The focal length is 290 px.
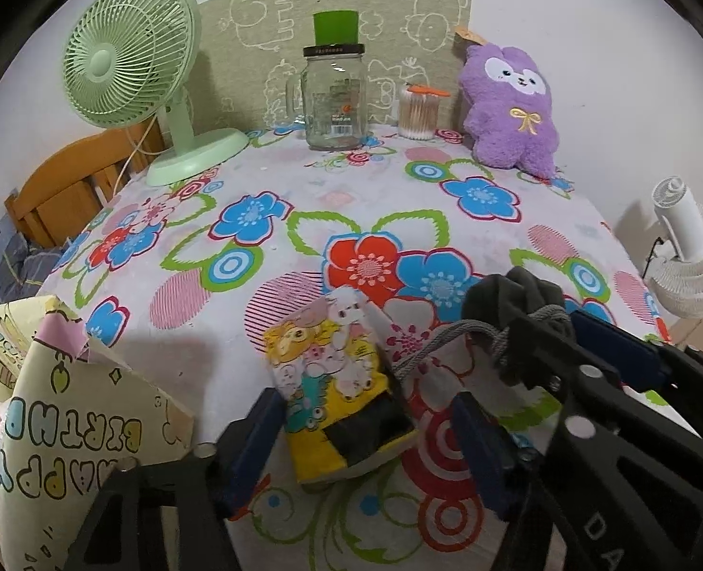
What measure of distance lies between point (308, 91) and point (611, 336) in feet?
1.19

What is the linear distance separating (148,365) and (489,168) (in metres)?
0.39

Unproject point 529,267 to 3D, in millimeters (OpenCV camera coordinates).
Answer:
(134, -17, 191)

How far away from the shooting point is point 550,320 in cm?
10.2

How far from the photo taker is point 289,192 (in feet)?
0.89

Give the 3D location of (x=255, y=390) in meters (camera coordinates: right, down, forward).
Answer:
(-0.050, 0.052, 0.136)

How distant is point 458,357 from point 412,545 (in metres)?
0.10

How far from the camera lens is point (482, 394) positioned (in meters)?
0.13

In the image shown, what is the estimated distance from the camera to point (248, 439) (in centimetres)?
7.7

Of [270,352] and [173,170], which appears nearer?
[270,352]

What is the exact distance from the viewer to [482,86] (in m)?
0.29

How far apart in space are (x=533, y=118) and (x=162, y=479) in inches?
17.41

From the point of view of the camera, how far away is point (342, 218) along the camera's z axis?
0.23 meters

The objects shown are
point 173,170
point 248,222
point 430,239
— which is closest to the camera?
point 430,239

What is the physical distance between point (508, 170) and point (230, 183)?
33.7 centimetres

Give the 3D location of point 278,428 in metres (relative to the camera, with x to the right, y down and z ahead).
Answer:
(-0.028, 0.054, 0.100)

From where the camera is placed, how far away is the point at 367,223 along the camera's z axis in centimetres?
22.9

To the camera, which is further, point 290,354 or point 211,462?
point 290,354

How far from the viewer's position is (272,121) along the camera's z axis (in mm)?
446

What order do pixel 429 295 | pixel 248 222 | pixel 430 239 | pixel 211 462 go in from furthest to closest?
pixel 248 222 > pixel 430 239 > pixel 429 295 > pixel 211 462

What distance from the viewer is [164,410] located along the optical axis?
0.10m

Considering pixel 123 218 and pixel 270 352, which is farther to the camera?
pixel 123 218

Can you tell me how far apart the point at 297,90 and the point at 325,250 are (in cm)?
37.0
